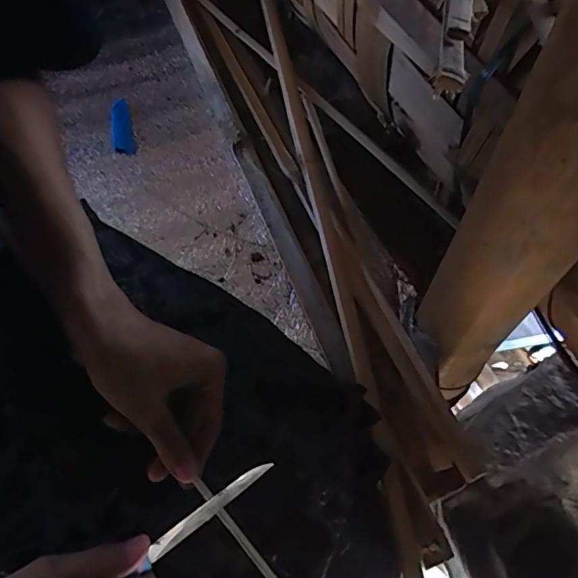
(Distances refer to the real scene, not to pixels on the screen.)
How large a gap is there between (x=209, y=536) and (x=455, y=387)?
11.48 inches

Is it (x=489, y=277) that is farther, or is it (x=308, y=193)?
(x=308, y=193)

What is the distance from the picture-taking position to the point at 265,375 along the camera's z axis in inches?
14.42

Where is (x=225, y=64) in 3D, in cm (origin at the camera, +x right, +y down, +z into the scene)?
(-8.8, -30.9, 67.8)

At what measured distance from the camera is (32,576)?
0.891 ft

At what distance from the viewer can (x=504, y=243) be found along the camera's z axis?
1.049 feet

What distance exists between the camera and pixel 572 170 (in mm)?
257

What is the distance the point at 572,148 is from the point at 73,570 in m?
0.351

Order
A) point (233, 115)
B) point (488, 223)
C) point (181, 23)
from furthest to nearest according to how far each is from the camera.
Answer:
point (181, 23) > point (233, 115) > point (488, 223)

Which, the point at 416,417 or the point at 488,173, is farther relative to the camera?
the point at 416,417

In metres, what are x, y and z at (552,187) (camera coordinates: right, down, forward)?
(0.146, -0.056, 0.272)

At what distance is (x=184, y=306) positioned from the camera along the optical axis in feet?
1.277

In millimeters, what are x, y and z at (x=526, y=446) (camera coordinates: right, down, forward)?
(314, 208, 650)

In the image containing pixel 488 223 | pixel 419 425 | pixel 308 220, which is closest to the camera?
pixel 488 223

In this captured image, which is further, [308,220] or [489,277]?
[308,220]

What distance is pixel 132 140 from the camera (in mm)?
629

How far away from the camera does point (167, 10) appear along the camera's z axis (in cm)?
74.7

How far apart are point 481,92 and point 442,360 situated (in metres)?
0.224

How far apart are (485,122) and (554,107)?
0.154 meters

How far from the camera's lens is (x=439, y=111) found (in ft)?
1.469

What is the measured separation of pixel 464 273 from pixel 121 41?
639 mm

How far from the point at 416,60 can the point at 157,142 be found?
33.8 centimetres

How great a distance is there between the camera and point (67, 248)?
0.304m
